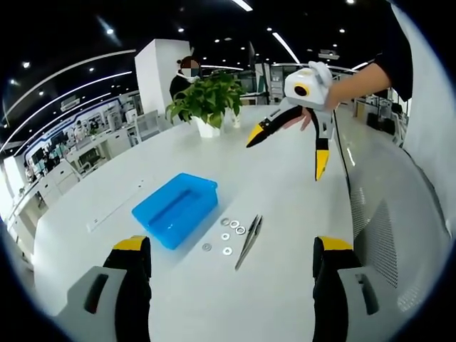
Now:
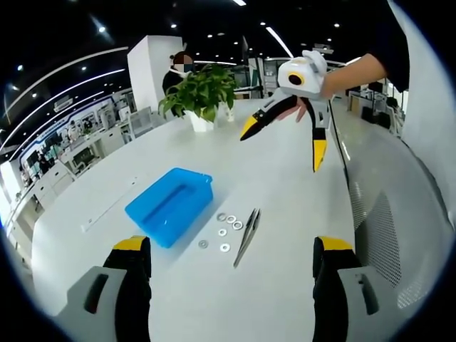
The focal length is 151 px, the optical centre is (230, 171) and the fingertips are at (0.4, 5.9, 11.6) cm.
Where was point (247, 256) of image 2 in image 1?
[248, 259]
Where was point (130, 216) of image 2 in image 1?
[136, 218]
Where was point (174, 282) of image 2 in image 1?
[177, 282]
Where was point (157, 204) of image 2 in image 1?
[163, 208]
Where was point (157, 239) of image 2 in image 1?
[162, 241]
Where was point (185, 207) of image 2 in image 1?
[191, 212]
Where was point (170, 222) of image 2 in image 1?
[176, 225]
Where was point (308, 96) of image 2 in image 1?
[312, 107]
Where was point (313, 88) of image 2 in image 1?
[318, 100]
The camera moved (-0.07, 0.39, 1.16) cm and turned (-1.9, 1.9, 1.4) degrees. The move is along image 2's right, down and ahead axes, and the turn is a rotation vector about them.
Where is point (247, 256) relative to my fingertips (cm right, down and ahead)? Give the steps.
Match in image 1: (248, 259)
Lens distortion: too large to triangulate
Depth ≈ 20.3 cm
Right of the camera ≈ 2.5 cm
Down from the camera ≈ 13.0 cm
Offset = (right, down, depth) − fingertips = (2.5, 13.0, 20.3) − (0.4, 5.9, 11.6) = (2.1, 7.1, 8.7) cm
Between the fingers? no
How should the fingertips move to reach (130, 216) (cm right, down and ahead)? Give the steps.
Match in image 1: (136, 218)
Lens distortion: too large to triangulate
Depth ≈ 22.8 cm
Right of the camera ≈ -19.0 cm
Down from the camera ≈ 8.5 cm
Offset = (right, down, depth) − fingertips = (-19.0, 8.5, 22.8) − (0.4, 5.9, 11.6) = (-19.4, 2.6, 11.2) cm
Between the fingers? no
